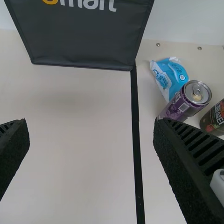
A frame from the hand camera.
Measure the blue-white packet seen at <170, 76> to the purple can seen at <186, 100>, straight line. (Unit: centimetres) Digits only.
15.1

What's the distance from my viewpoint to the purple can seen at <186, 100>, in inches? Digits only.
13.6

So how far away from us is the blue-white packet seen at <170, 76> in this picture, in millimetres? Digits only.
478

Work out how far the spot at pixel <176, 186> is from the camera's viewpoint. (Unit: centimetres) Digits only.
8.4

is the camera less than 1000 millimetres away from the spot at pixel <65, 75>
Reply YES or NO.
YES

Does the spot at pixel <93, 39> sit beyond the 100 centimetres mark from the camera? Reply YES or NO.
NO

